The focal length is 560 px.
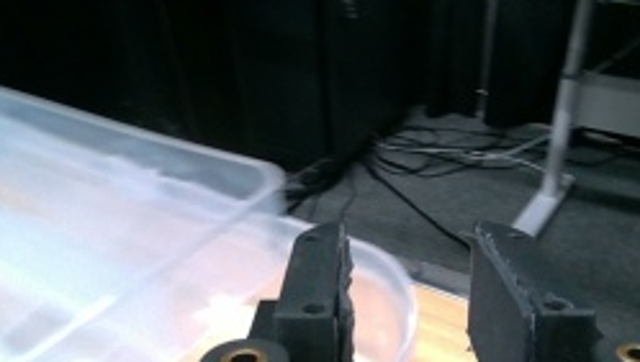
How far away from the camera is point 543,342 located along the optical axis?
0.069 metres

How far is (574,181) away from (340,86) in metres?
0.781

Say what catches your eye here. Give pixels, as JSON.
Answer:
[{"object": "lid", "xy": [75, 240]}]

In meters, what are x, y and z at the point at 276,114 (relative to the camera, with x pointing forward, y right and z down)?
(1.711, -0.126, -0.196)

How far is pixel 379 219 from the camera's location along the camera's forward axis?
1594mm

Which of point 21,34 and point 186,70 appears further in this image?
point 186,70

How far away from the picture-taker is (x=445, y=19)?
1.931 metres

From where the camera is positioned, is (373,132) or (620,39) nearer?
(620,39)

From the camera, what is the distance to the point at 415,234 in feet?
4.975

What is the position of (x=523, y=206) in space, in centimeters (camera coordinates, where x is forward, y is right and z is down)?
(158.9, 59.4, 7.5)

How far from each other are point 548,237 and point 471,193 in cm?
28.3

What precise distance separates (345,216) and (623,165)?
0.929m

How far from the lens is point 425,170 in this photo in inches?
71.06

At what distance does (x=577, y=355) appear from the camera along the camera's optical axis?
69mm

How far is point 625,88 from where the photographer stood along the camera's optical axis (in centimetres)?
137.1

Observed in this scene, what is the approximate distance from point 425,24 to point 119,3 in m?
1.012

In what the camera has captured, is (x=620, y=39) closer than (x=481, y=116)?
Yes

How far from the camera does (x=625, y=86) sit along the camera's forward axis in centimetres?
138.0
